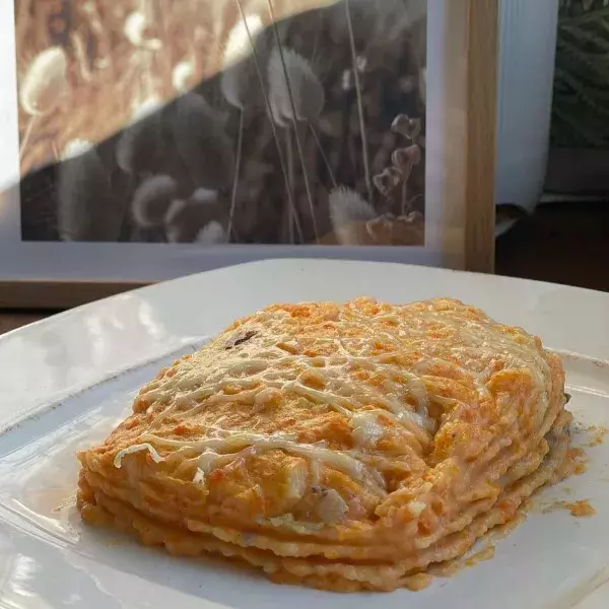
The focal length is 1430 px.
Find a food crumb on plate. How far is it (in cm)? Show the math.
Position in the image: (571, 508)
Endpoints: (544, 506), (596, 511)
Size in pixels = √((596 - 544)² + (511 - 506)²) = 52 px
True size ≈ 1.3 cm
Depth = focal length · true size / size in pixels = 1430 · 1.3 / 52 = 35.8 cm
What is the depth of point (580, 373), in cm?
43.8
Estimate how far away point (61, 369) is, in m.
0.439
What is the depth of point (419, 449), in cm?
34.8
